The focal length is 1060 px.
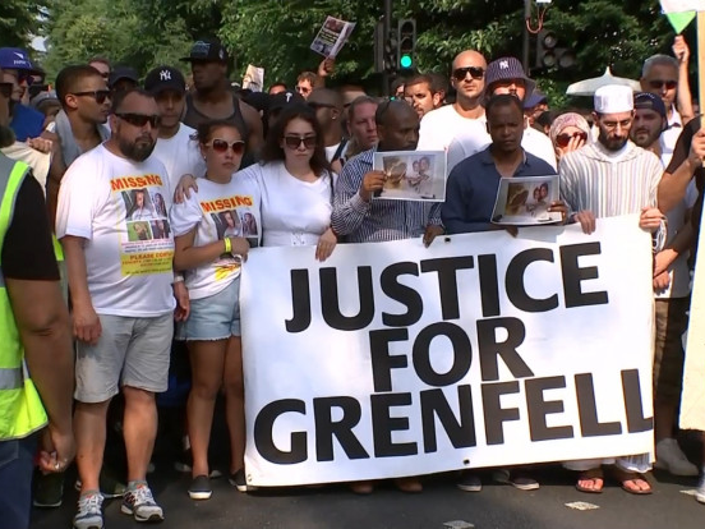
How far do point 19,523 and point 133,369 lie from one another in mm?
2187

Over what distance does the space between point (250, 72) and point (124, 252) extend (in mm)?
6690

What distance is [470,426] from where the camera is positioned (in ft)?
18.2

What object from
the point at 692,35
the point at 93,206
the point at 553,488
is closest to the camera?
the point at 93,206

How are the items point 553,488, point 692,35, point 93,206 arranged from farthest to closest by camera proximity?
point 692,35 > point 553,488 > point 93,206

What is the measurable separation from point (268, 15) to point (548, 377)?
21500 mm

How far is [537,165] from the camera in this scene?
18.3 feet

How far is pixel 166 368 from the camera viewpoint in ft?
17.1

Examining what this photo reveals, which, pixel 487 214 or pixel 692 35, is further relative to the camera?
pixel 692 35

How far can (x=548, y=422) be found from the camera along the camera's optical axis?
5593 mm

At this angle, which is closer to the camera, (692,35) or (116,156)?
(116,156)

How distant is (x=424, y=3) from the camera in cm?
2180

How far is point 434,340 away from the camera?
557 centimetres

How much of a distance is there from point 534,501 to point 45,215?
336 centimetres

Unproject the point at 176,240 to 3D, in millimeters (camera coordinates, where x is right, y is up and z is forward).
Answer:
(-871, 117, 5233)

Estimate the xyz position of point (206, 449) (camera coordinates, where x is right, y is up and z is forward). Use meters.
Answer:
(-0.76, -0.96, 5.52)

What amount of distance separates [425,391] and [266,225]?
3.97ft

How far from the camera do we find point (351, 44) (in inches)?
936

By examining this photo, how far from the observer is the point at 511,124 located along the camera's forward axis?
17.7 feet

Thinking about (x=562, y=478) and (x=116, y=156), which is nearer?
(x=116, y=156)

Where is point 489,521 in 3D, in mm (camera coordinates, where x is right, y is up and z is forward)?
(660, -1237, 5104)

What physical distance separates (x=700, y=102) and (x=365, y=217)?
69.2 inches

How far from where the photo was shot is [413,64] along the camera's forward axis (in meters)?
17.0
